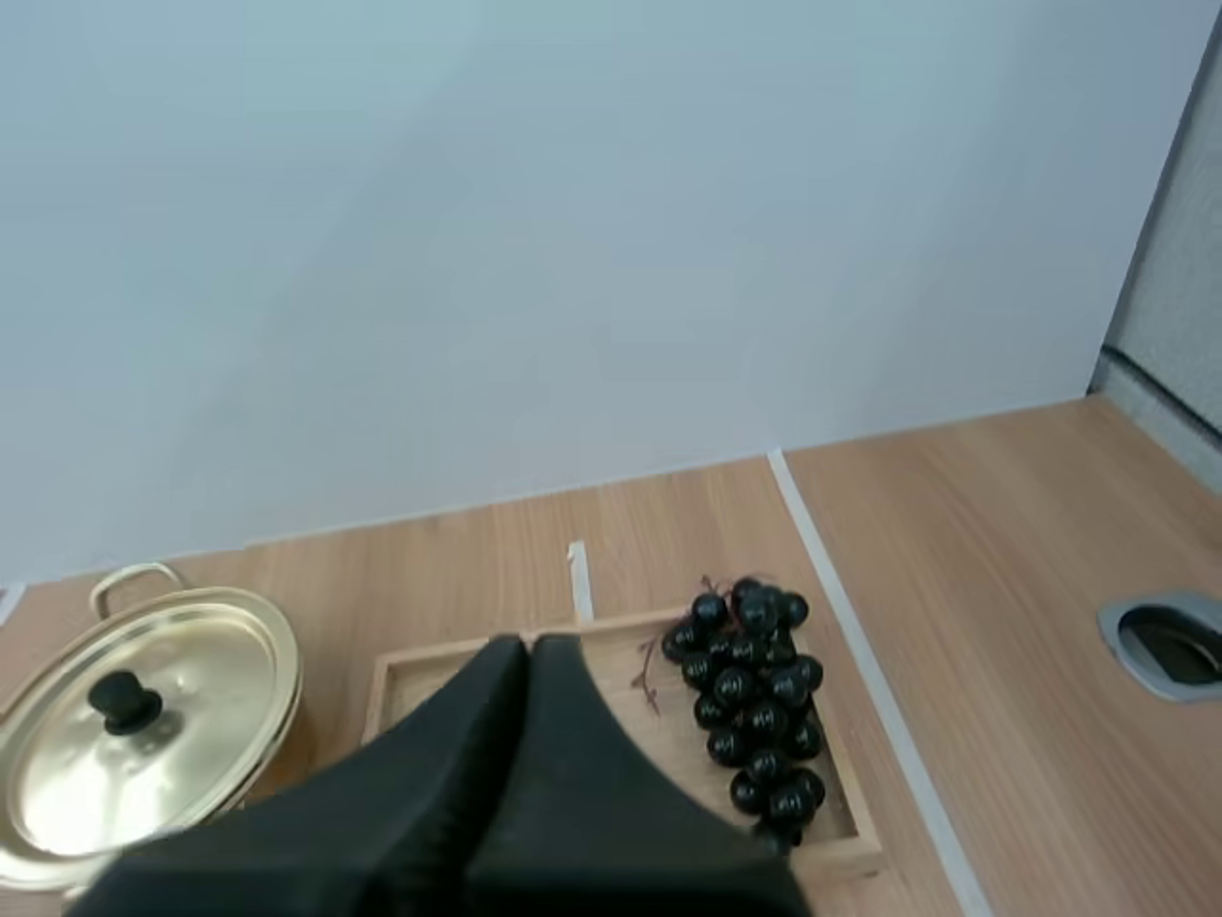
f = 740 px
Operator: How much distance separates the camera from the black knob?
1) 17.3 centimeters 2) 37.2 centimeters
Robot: 2
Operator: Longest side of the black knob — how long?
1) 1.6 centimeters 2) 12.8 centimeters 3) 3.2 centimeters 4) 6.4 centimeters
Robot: 3
